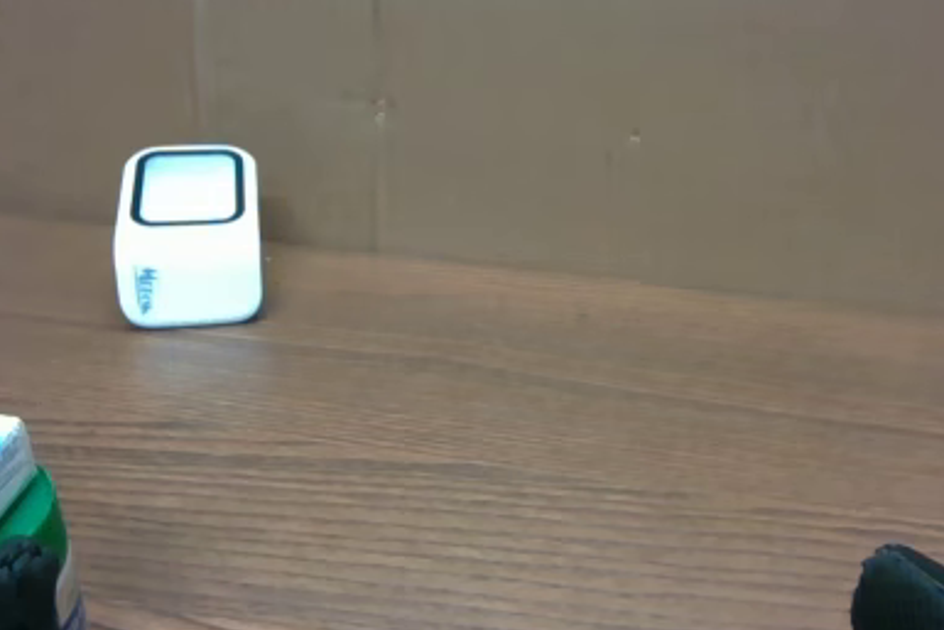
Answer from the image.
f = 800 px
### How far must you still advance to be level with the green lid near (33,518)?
Around 11.9 centimetres.

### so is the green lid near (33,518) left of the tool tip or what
Yes.

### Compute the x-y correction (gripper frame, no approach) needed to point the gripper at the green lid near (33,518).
Left by 13.7 centimetres, down by 9.3 centimetres.

